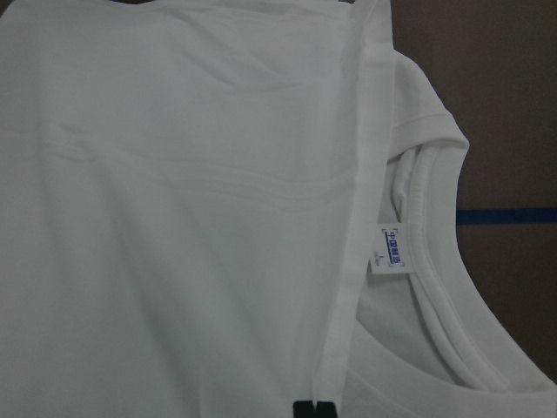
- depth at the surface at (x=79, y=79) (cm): 32.1
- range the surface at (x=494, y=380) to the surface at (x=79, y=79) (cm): 34.7
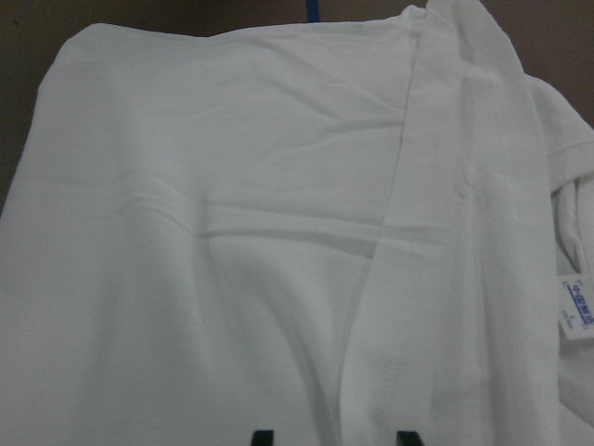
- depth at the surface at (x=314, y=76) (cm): 29.6
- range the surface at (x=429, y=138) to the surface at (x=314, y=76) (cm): 9.0
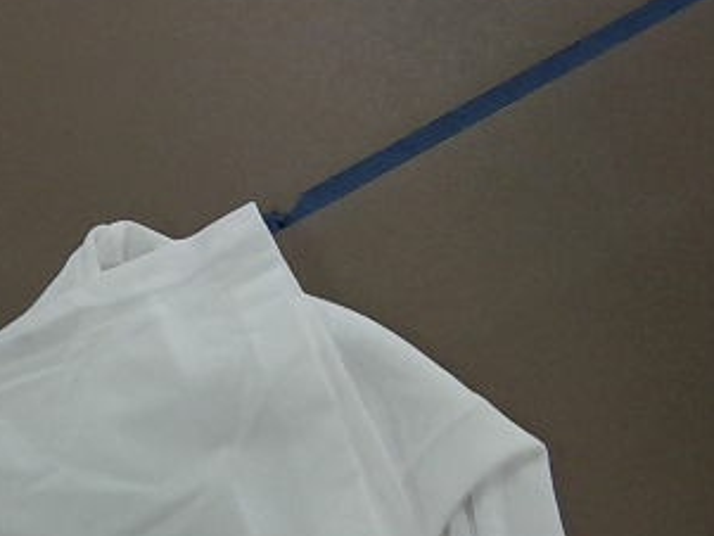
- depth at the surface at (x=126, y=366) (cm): 40.1
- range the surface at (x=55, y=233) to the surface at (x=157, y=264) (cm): 5.4
